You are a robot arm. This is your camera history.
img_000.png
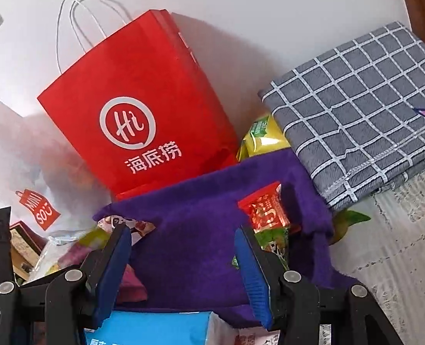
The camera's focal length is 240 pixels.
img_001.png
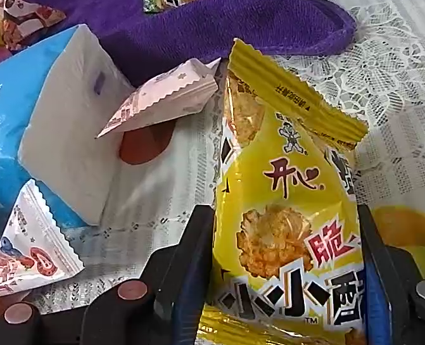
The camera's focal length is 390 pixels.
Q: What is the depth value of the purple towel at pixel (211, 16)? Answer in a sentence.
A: Judging by eye, the purple towel at pixel (211, 16) is 177 mm from the camera.
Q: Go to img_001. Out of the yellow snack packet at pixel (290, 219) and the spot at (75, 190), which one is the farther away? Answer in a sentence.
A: Of the two, the yellow snack packet at pixel (290, 219) and the spot at (75, 190), the farther is the spot at (75, 190).
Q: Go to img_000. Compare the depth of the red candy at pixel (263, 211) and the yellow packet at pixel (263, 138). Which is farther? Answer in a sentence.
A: Comparing the red candy at pixel (263, 211) with the yellow packet at pixel (263, 138), the object at greater depth is the yellow packet.
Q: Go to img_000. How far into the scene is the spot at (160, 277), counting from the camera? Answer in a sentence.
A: The distance between the lens and the spot at (160, 277) is 273 mm.
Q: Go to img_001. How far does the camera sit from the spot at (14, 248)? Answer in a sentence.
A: Judging by eye, the spot at (14, 248) is 152 mm from the camera.
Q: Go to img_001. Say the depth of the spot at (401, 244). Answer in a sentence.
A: The distance from the camera to the spot at (401, 244) is 112 mm.
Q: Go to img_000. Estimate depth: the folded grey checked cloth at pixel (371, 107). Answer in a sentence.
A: The range from the camera to the folded grey checked cloth at pixel (371, 107) is 270 mm.
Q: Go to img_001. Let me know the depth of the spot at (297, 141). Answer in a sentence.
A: The photo places the spot at (297, 141) at a depth of 95 mm.
